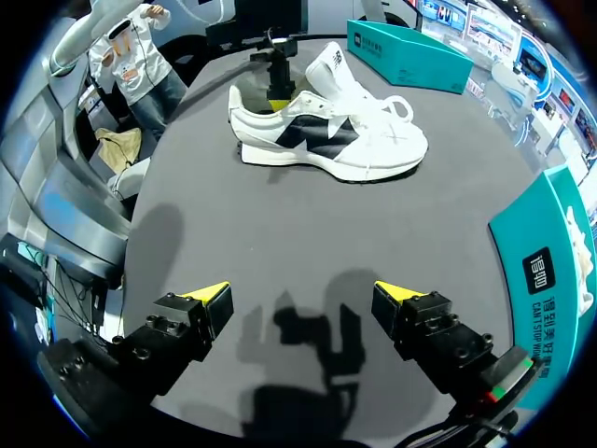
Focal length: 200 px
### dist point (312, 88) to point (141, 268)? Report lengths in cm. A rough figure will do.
About 36 cm

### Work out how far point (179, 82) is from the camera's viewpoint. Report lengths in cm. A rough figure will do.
About 85 cm

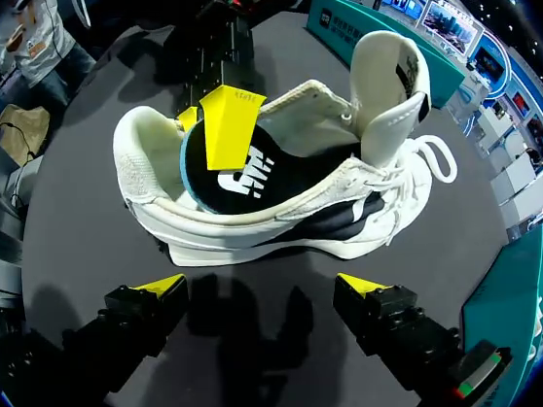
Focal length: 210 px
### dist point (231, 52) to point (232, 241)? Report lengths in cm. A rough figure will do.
About 10 cm

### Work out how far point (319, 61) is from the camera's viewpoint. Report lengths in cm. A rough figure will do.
About 35 cm

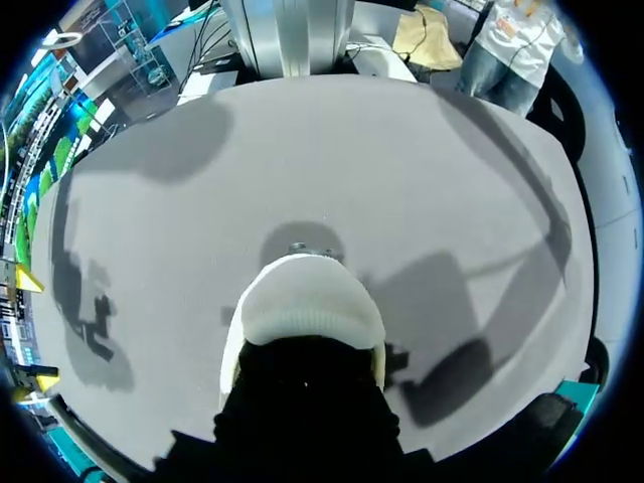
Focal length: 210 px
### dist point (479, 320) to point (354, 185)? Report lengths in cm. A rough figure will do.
About 19 cm

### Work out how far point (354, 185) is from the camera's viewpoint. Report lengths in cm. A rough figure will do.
About 19 cm

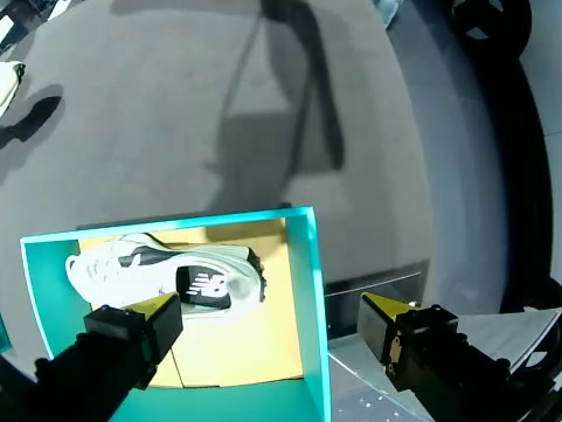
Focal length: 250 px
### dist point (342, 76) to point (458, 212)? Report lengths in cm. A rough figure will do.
About 137 cm

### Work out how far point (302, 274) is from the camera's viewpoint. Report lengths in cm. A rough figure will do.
About 29 cm

